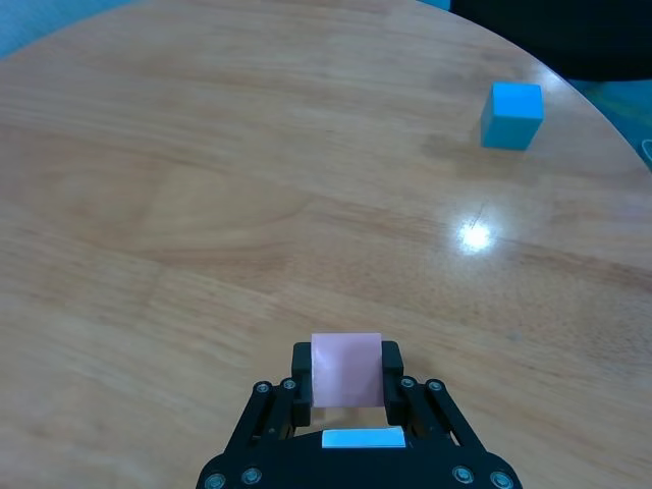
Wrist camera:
Prompt: In the actual world, the surface at x=525, y=375 is how far from the surface at x=365, y=161 in m?
Response: 0.165m

Prompt: So how far away from us is the surface at x=378, y=375 in this picture in m?
Response: 0.163m

Prompt: In this picture, how far from the camera is the surface at x=526, y=281 in m?
Response: 0.231m

Prompt: Distance of the surface at x=463, y=91 from the lens in m?
Response: 0.303m

Prompt: depth of the surface at x=525, y=375
Report lengths in m.
Response: 0.208m

Prompt: does the surface at x=365, y=161 sit closer to the lens than the surface at x=397, y=324 does
Write 1 for yes and 0 for no.
Response: 0

Prompt: Distance of the surface at x=397, y=324 relative to the surface at x=463, y=91 in m?
Response: 0.191m

Prompt: From where this photo was taken, how far away is the surface at x=35, y=349 in m?
Response: 0.234m

